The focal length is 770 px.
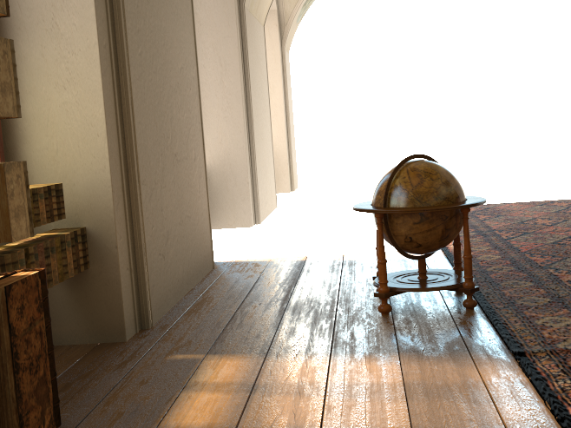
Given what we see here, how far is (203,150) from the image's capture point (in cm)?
1015

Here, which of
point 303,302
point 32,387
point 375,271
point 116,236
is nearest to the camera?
point 32,387

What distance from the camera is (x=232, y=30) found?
14262mm

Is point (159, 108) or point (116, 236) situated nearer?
point (116, 236)

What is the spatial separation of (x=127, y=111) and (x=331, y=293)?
282cm

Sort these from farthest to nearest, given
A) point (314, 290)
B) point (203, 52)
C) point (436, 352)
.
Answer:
point (203, 52)
point (314, 290)
point (436, 352)

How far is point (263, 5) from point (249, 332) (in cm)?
1147

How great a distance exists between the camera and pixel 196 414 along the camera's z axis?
490 cm

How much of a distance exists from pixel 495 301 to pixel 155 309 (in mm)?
3225

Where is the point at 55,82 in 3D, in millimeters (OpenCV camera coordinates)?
(-1936, -1117, 6655)

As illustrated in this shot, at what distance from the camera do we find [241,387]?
534cm

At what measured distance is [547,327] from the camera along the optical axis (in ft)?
20.0

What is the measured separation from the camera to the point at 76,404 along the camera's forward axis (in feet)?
17.4

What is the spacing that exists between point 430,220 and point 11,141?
371 cm

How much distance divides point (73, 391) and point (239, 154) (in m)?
9.27

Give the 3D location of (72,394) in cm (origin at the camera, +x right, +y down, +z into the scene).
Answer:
(-148, 126, 551)

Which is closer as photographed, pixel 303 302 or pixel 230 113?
pixel 303 302

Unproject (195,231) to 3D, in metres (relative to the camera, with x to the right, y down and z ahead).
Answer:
(-1.08, 0.21, 9.40)

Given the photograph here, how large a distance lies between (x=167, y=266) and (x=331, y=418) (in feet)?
12.3

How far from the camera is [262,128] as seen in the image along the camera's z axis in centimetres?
1633

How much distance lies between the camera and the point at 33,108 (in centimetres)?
670

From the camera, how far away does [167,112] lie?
8.41 meters

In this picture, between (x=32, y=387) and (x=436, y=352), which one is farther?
(x=436, y=352)
